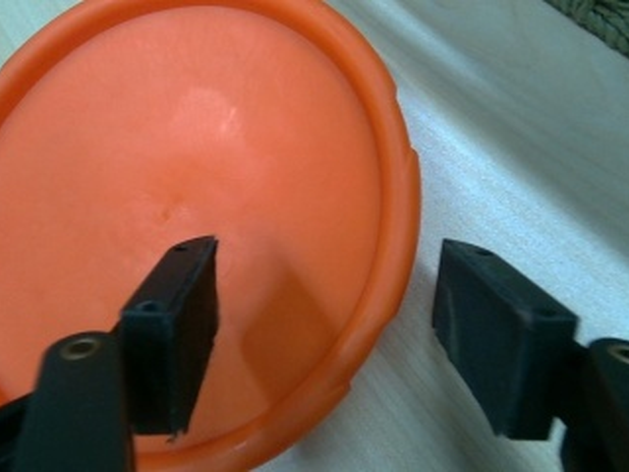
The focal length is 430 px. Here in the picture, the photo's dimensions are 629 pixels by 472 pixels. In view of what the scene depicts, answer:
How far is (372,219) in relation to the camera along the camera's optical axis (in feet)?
0.369

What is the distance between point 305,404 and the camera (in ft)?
0.314

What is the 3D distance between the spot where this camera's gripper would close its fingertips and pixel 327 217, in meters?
0.015

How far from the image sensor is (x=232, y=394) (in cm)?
10.9

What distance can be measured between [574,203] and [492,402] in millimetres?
67

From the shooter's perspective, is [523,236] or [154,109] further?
[154,109]

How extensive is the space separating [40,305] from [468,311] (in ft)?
0.397

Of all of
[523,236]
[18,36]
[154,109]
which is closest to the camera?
[523,236]

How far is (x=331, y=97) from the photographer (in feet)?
0.404

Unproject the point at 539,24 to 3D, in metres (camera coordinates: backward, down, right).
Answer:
(-0.131, -0.063, 0.066)

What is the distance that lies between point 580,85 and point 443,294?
0.079 metres

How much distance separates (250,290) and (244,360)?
0.019 meters

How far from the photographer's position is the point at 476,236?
11.9 centimetres

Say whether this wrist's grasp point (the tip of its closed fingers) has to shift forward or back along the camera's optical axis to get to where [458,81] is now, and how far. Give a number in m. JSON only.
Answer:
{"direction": "forward", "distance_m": 0.018}

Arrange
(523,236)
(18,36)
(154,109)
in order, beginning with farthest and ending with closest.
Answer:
1. (18,36)
2. (154,109)
3. (523,236)

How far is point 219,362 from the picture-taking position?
0.374ft

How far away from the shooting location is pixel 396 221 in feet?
0.339

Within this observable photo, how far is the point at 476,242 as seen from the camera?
0.118 metres

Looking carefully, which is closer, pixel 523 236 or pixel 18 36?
pixel 523 236

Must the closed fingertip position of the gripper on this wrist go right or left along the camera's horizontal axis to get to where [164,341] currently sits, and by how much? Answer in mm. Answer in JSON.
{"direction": "left", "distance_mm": 24}

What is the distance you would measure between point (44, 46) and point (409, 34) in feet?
0.405

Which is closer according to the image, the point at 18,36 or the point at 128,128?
the point at 128,128

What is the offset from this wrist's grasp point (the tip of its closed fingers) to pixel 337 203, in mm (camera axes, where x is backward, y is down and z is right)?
(-5, -17, 5)

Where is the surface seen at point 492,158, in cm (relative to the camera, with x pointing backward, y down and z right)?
(-12.3, -2.2, 5.0)

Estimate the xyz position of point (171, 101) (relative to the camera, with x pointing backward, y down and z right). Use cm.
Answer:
(-13.7, -4.4, -4.7)

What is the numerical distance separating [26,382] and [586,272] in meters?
0.154

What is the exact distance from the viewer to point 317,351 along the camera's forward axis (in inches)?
4.27
